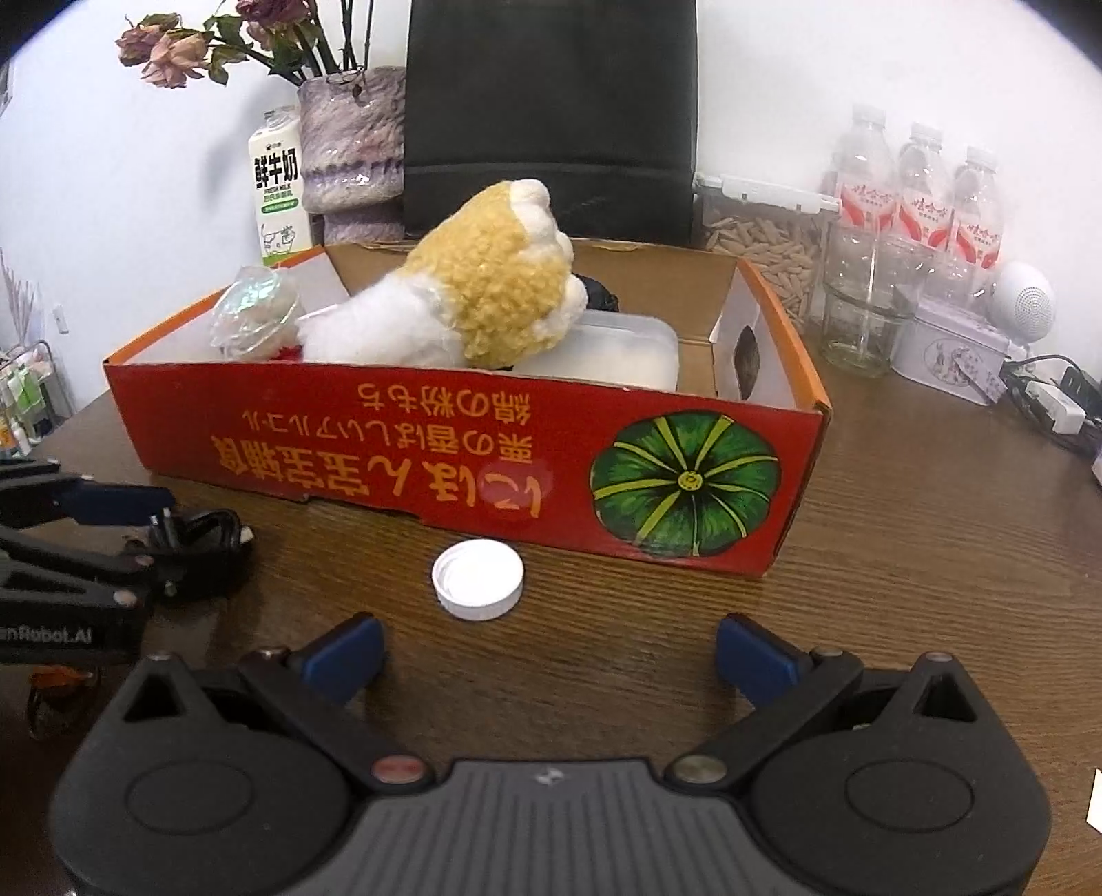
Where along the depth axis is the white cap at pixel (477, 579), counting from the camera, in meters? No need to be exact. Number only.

0.17

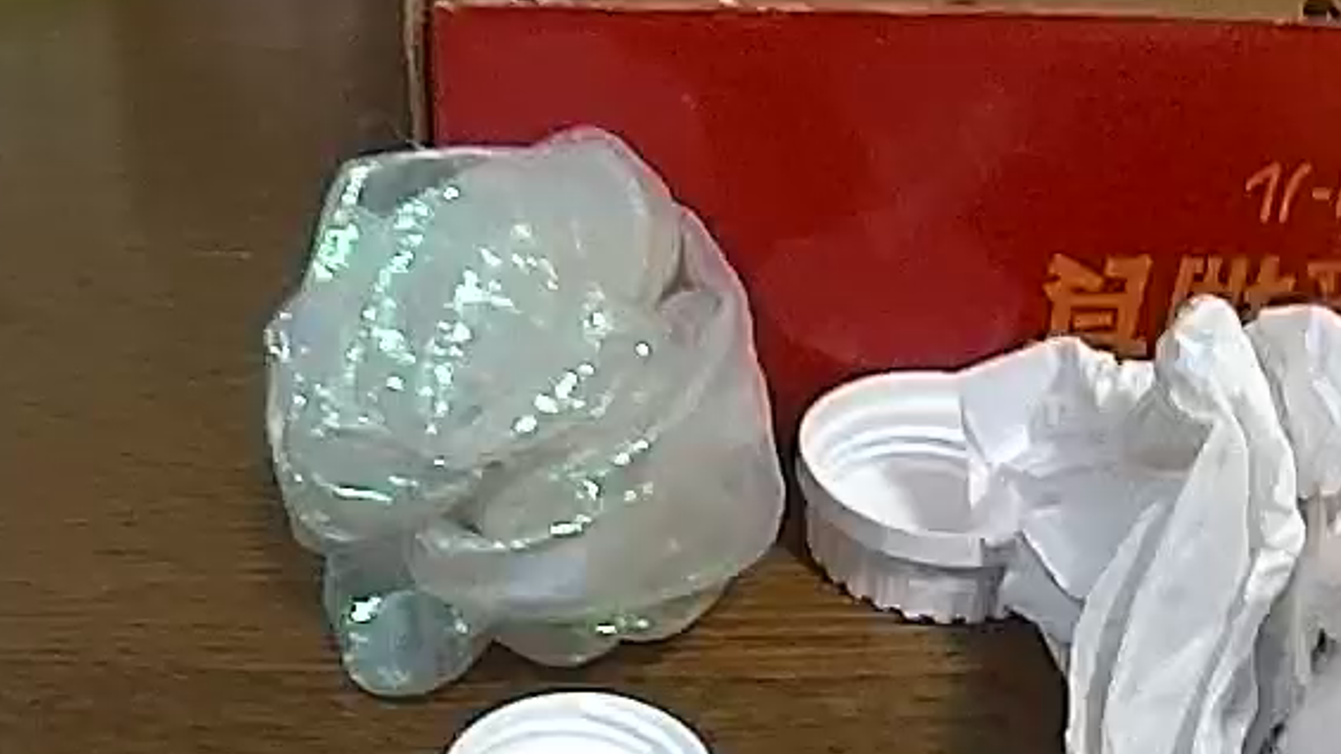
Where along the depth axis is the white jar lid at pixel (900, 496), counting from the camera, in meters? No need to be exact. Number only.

0.23

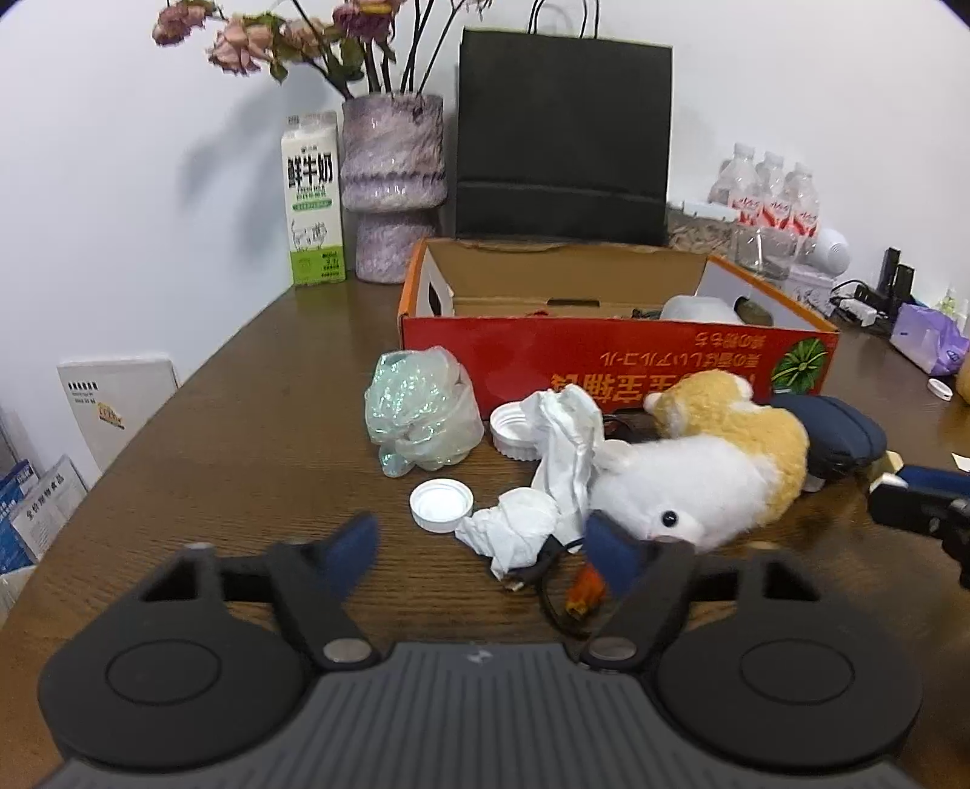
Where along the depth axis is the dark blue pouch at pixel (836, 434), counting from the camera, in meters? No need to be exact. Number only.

0.20

